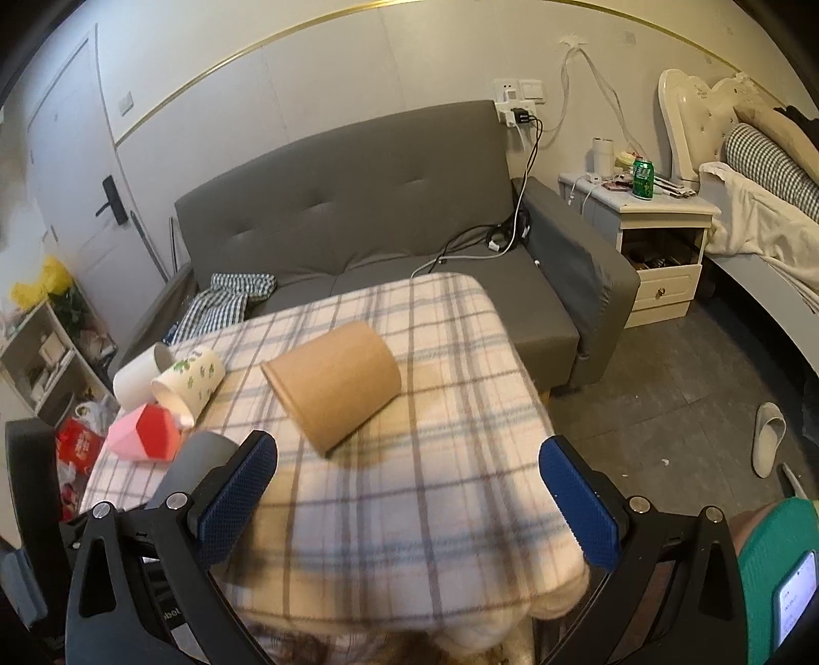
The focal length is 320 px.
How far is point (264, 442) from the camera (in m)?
0.10
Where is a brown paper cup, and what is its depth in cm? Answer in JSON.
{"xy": [333, 382], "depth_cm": 21.2}
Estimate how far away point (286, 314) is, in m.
0.43
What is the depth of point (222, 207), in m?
0.86
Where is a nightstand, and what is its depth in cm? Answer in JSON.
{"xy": [661, 234], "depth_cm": 89.8}
